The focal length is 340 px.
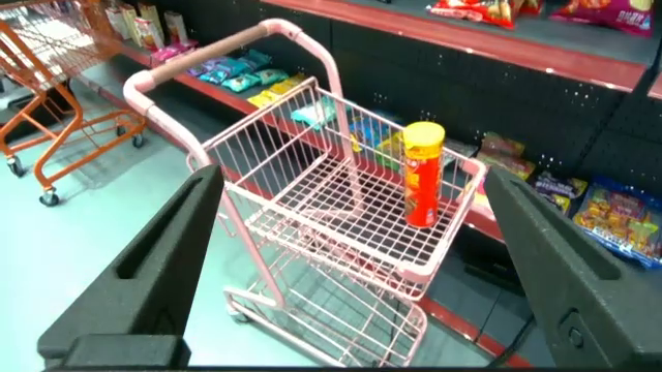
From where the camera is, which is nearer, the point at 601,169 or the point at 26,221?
the point at 601,169

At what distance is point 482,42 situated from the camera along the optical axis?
23.97 inches

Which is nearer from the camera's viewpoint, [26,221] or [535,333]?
[535,333]

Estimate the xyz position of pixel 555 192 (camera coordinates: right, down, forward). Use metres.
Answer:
(0.578, 0.001, 0.860)

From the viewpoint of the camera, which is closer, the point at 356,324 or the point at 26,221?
the point at 356,324

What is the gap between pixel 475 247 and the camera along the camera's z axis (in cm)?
115.9

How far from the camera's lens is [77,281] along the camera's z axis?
1.325 m

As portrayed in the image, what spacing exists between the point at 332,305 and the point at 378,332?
176mm

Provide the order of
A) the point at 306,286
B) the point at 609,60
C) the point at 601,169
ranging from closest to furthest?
1. the point at 609,60
2. the point at 601,169
3. the point at 306,286

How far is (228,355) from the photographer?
108.3cm

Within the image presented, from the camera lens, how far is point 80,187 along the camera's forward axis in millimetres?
1677

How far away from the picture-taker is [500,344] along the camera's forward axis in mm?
995

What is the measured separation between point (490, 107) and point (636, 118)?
321 mm

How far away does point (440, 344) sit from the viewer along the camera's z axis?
1078mm

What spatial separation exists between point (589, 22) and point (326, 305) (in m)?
1.023

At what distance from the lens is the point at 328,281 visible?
122.4 cm

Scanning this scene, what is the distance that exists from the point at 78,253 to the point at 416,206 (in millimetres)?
1474

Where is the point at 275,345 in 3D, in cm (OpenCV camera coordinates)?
(-17.8, 49.9, 109.6)

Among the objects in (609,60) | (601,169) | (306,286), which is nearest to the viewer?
(609,60)

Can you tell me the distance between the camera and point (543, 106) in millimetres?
879

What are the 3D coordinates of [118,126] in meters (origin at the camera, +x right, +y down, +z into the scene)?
(-1.209, -0.375, 1.913)

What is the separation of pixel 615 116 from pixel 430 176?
1.851ft

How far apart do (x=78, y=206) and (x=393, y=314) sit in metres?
1.533
